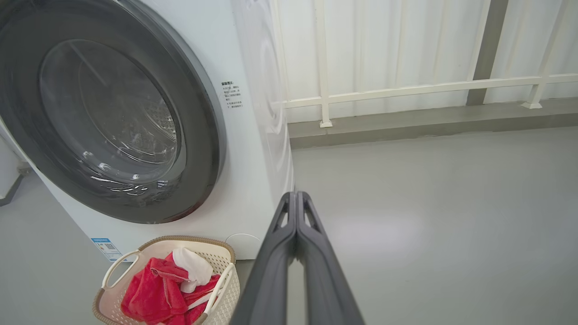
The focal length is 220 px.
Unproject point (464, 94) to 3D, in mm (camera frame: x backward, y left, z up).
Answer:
(-1265, -1038, 392)

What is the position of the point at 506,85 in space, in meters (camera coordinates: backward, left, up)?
(-1.111, -1.156, 0.400)

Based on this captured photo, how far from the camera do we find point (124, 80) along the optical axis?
0.42 m

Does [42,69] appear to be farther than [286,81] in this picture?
No

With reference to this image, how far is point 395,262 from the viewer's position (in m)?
0.56

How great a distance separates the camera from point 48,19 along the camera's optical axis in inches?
12.80

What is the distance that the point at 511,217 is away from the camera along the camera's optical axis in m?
0.61

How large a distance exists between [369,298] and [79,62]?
0.79 metres

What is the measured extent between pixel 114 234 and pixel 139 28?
0.57 metres

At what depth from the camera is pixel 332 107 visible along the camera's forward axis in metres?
1.32

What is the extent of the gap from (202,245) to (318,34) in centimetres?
103.5

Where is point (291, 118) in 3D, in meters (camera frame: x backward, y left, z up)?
(-1.314, -0.027, 0.254)

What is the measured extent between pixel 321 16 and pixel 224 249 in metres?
1.04

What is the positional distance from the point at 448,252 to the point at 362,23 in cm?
105.3

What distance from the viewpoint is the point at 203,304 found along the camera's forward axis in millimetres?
504

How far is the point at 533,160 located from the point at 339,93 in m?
0.88

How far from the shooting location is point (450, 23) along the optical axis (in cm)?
104.7

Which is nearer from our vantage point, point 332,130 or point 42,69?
point 42,69

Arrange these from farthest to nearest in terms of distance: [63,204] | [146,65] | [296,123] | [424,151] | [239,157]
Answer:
[296,123]
[424,151]
[63,204]
[239,157]
[146,65]

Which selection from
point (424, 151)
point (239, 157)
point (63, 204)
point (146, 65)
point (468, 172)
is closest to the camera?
point (146, 65)

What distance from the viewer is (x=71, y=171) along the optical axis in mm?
482

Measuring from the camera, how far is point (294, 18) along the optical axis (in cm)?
106.8
